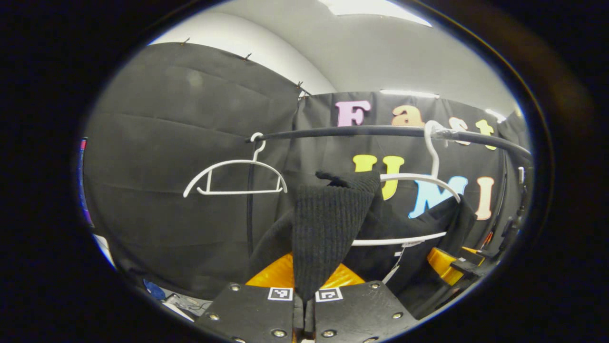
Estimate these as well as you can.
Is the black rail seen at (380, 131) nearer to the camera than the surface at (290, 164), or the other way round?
the black rail seen at (380, 131)
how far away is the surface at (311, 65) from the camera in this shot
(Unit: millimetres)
2542 millimetres
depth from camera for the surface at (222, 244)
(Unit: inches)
32.3 inches
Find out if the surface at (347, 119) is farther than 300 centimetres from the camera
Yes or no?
no
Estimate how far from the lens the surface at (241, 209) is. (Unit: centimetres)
96.7 centimetres
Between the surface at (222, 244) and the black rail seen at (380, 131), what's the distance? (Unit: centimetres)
109.6 centimetres
